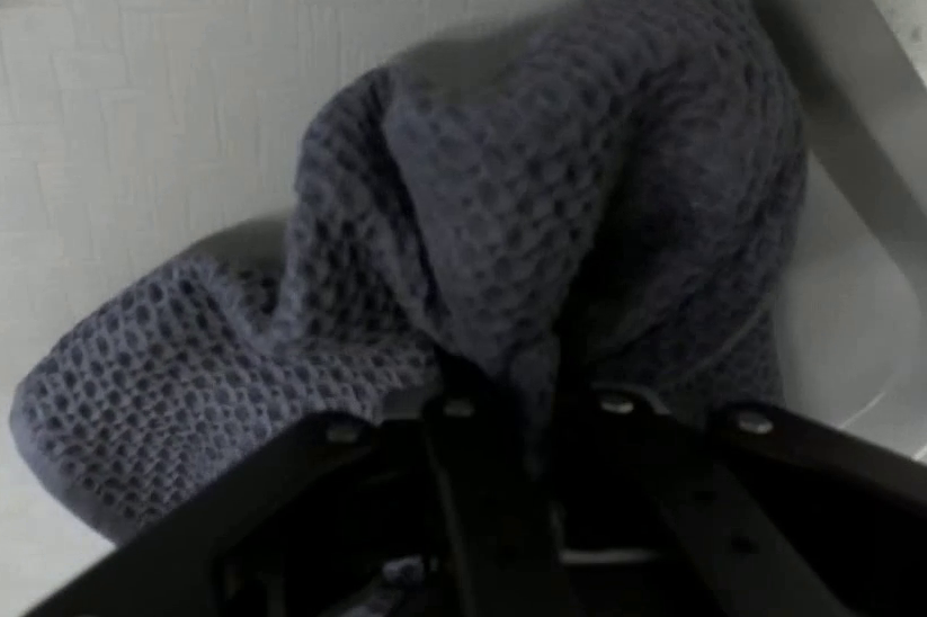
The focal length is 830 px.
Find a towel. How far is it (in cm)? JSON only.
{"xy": [546, 212], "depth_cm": 12.9}
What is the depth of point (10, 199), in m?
0.173
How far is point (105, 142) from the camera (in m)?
0.166
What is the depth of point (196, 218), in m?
0.177
